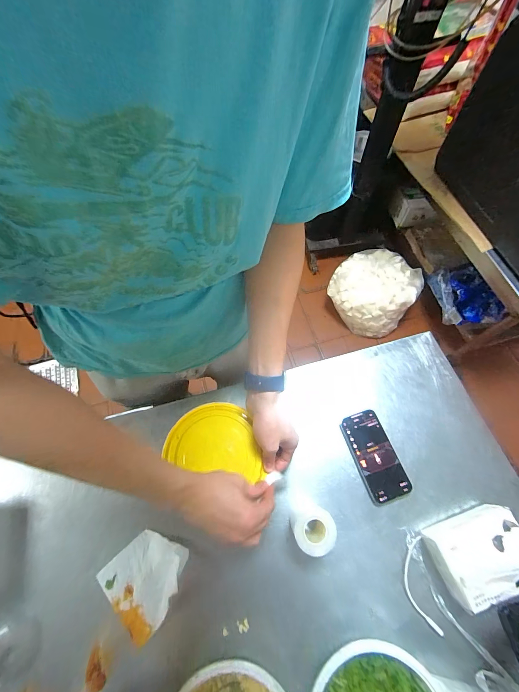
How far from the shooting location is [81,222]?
196 millimetres

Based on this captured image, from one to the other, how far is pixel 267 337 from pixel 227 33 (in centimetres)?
28.4

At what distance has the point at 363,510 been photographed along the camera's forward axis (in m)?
0.467

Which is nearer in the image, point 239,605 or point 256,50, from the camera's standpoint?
point 256,50

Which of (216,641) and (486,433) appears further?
(486,433)

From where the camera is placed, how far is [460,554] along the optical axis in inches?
15.35

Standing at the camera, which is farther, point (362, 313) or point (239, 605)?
point (362, 313)

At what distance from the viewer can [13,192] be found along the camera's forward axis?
0.162 meters

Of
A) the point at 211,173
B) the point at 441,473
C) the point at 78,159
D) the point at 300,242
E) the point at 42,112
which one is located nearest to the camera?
the point at 42,112

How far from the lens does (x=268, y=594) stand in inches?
16.73

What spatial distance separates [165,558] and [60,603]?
18.0 centimetres

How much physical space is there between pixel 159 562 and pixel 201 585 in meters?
0.075

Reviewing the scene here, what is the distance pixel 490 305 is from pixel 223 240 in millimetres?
1412

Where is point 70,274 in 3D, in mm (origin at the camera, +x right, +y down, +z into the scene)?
(-154, -58, 231)

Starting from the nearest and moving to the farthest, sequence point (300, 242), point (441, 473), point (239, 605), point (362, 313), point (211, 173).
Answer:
point (211, 173), point (300, 242), point (239, 605), point (441, 473), point (362, 313)

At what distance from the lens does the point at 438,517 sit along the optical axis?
1.500 feet

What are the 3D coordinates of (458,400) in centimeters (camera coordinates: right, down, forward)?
(37.3, 10.3, 53.3)

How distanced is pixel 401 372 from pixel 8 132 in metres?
0.611

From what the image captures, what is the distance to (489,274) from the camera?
1.077 metres

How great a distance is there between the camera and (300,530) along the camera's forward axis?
38.9cm

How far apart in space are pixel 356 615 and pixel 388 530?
0.408ft

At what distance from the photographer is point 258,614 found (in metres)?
0.413

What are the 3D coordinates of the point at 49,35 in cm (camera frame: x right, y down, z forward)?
(-9.7, -14.4, 13.1)
